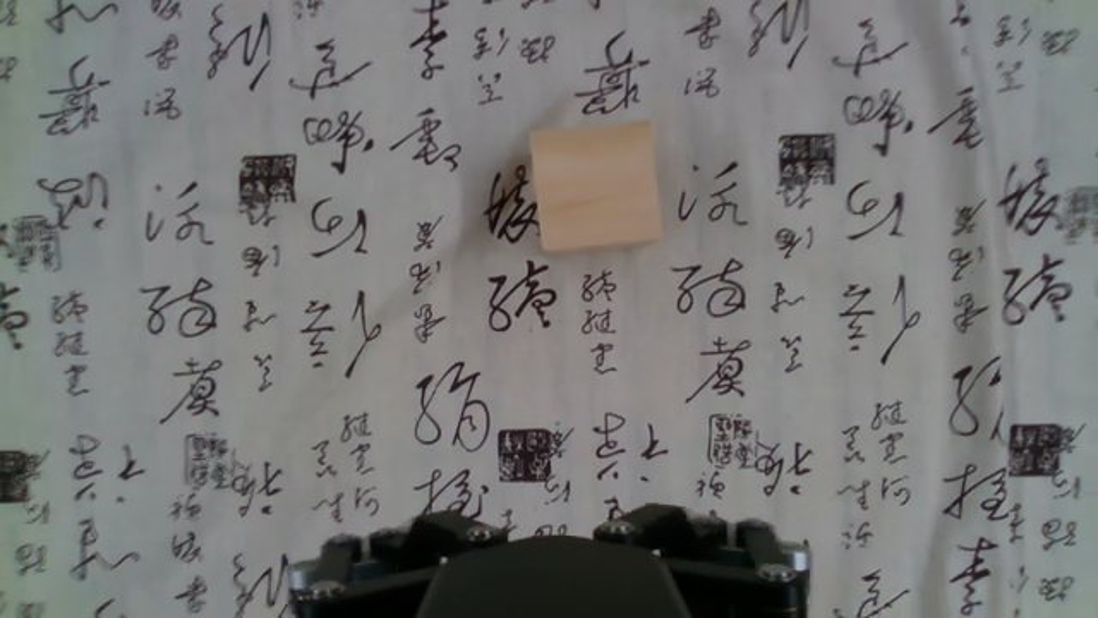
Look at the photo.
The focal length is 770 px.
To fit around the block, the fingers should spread 6.0 cm.
